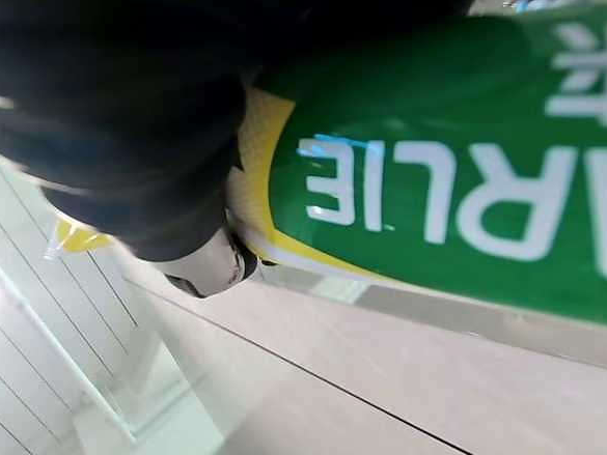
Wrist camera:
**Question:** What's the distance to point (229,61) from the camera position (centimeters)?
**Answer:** roughly 6.3cm

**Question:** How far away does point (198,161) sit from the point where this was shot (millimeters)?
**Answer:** roughly 69mm

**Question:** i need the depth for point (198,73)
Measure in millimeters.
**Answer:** roughly 60mm

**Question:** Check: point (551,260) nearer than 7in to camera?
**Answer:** yes

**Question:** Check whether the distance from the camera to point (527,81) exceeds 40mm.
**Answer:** yes

